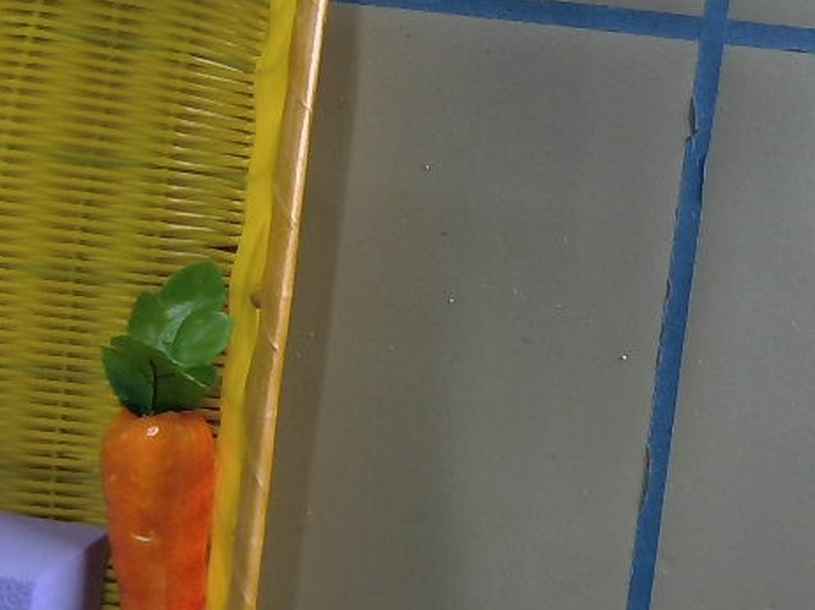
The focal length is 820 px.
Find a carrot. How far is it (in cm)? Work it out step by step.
Position in the image: (157, 445)
Edge pixels: (104, 492), (212, 502)
Apparent size = √((212 - 104)² + (502 - 492)²) = 108 px
True size ≈ 4.0 cm
Distance from the camera = focal length · true size / apparent size = 820 · 4.0 / 108 = 30.4 cm
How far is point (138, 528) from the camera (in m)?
0.312
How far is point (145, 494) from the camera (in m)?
0.309
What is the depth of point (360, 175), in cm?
34.3
